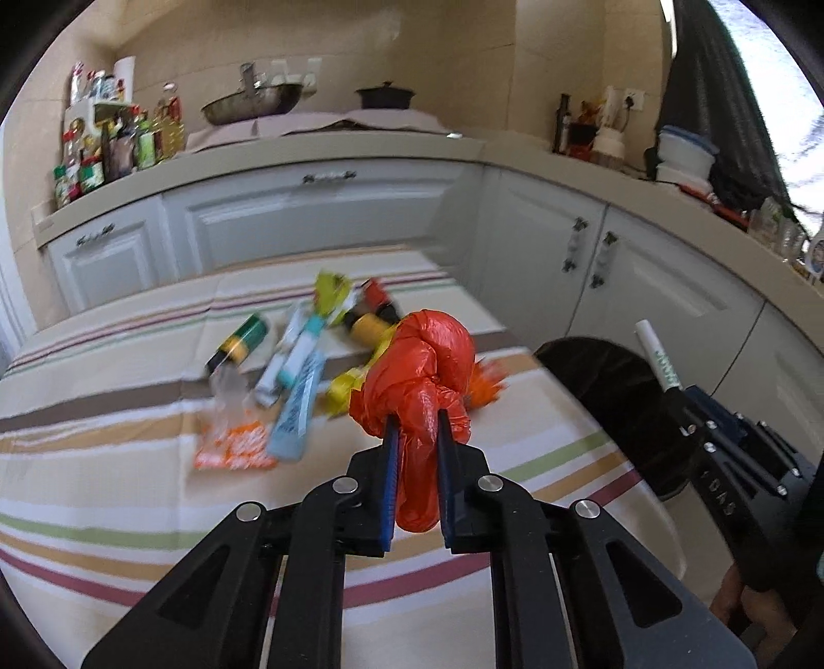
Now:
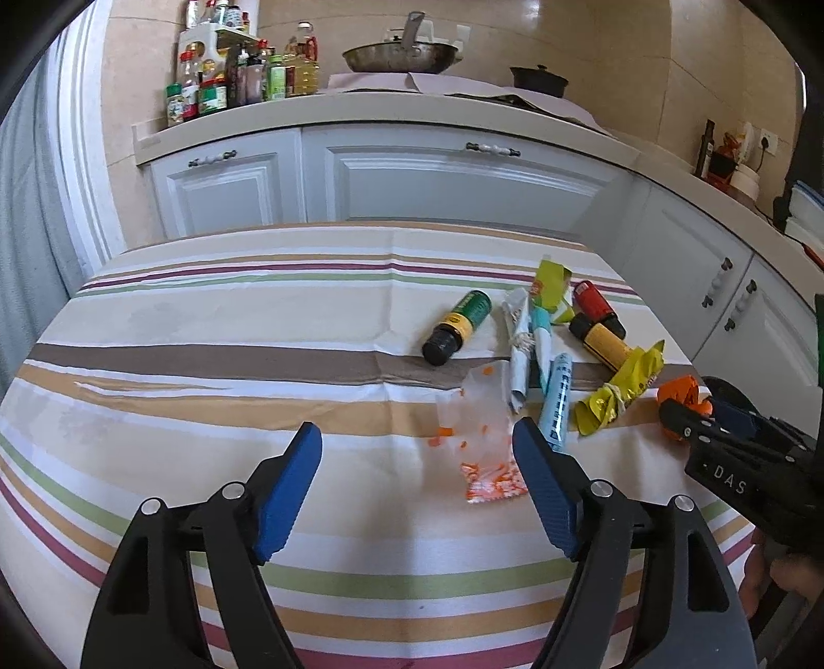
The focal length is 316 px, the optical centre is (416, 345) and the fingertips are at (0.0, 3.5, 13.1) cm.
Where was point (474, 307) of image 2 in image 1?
[247, 330]
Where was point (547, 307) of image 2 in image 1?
[323, 313]
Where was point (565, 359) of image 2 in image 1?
[312, 356]
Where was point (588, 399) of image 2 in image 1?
[331, 385]
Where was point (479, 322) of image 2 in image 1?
[257, 340]
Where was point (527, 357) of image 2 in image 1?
[282, 361]
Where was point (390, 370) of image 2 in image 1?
[188, 391]
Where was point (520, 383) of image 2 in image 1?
[265, 383]
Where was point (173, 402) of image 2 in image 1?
[61, 441]
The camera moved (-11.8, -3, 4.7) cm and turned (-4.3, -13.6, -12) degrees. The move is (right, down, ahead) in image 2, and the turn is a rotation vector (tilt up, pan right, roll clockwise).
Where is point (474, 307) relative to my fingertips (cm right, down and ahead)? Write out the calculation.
In image 1: (247, 330)
Lens distortion: too large to triangulate
Estimated depth ≈ 22.1 cm
Right of the camera = (x − centre x) × depth ÷ focal length = (474 − 416) × 22.1 ÷ 316 = 4.1 cm
Down from the camera = (y − centre y) × depth ÷ focal length = (307 − 345) × 22.1 ÷ 316 = -2.7 cm
From the fingertips = (right, down, depth) − fingertips = (4.1, -2.7, 22.1) − (0.0, 3.5, 13.1) = (4.1, -6.2, 9.0) cm
Between the fingers? no
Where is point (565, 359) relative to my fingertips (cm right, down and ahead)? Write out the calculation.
In image 1: (312, 356)
Lens distortion: too large to triangulate
Estimated depth ≈ 19.4 cm
Right of the camera ≈ 9.9 cm
Down from the camera ≈ 0.9 cm
From the fingertips = (right, down, depth) − fingertips = (9.9, 0.9, 19.4) − (0.0, 3.5, 13.1) = (9.9, -2.6, 6.3) cm
Between the fingers? no
